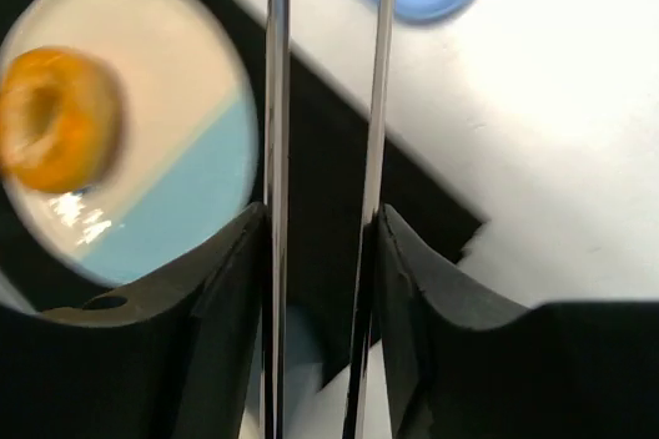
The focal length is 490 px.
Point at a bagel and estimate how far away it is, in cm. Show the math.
Location: (55, 106)
Edges: (53, 48), (53, 192)
Apparent size = 192 − 48 = 144 px
Actual size ≈ 9.0 cm
Distance from the camera = focal length × actual size ÷ apparent size = 490 × 9.0 ÷ 144 = 30.6 cm
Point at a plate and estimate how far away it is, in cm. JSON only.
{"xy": [176, 181], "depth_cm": 31.7}
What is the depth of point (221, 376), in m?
0.090
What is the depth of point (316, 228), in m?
0.294
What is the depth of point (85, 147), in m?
0.294
